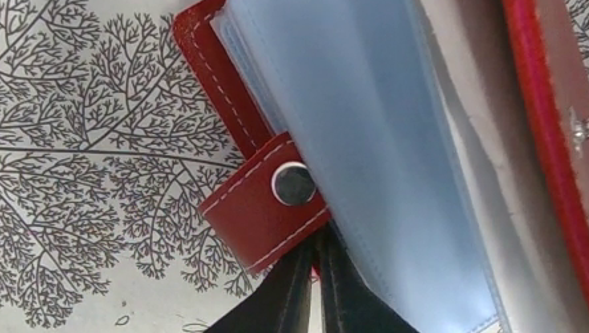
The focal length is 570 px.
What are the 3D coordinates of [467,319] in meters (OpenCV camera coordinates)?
(0.042, 0.037, 0.135)

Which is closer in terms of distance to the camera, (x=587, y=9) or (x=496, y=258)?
(x=496, y=258)

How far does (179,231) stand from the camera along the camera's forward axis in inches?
5.82

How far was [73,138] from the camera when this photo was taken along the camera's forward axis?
5.50 inches

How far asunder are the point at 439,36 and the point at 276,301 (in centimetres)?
5.2

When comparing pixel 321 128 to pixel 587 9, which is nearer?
pixel 321 128

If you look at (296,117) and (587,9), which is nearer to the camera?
(296,117)

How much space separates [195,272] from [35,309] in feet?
0.14

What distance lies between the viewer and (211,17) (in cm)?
13.0

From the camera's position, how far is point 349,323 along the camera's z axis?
0.292ft

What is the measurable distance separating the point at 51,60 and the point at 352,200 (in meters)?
0.08

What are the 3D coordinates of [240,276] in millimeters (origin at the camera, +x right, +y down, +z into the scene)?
(-14, 29, 152)

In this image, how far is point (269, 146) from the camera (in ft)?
0.39

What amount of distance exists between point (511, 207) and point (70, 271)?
4.33 inches

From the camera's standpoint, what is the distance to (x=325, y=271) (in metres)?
0.12

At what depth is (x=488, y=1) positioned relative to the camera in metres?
0.09

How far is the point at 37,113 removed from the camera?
138mm

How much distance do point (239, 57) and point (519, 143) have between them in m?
0.06

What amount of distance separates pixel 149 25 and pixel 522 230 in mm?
93

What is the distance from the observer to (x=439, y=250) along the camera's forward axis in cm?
12.9

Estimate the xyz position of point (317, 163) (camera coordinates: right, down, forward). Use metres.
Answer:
(0.005, 0.000, 0.118)
